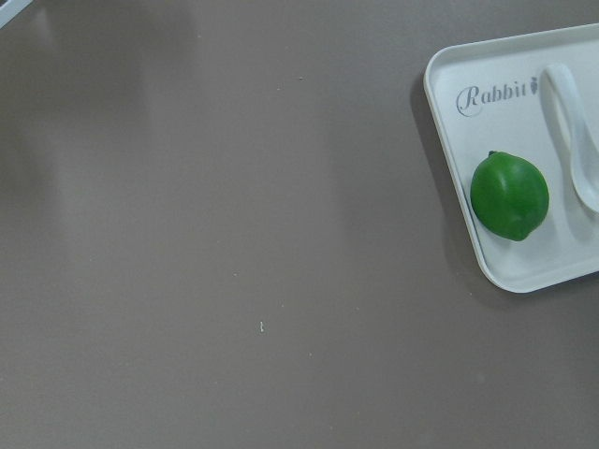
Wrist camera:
How far back is the spot at (x=334, y=87) relative to the spot at (x=55, y=200), as seen by the camera?
Answer:
It's 5.0cm deeper.
